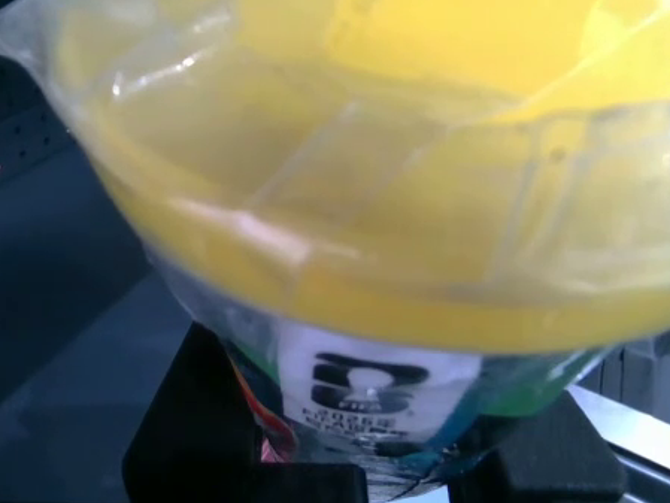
Q1. how about point column 20, row 99, is it farther than 70 centimetres from the camera
Options: Yes | No
A1. No

Q2. Based on this photo, what's the distance between point column 26, row 155 and point column 158, row 351?
Options: 21.3 centimetres | 10.9 centimetres | 80.9 centimetres | 41.5 centimetres
A2. 21.3 centimetres

Q3. How much is the distance from point column 42, row 150 to point column 20, row 99?
Options: 4.8 centimetres | 10.2 centimetres | 2.3 centimetres
A3. 4.8 centimetres

Q4. please estimate depth for point column 15, row 227
Options: 18.7 centimetres | 5.1 centimetres | 35.5 centimetres | 9.8 centimetres
A4. 35.5 centimetres

Q5. please estimate depth for point column 42, row 150
Options: 40.5 centimetres | 19.1 centimetres | 181.3 centimetres | 85.7 centimetres
A5. 40.5 centimetres

Q6. Which is the more distant of point column 26, row 155 and point column 90, row 361?
Options: point column 90, row 361 | point column 26, row 155
A6. point column 26, row 155

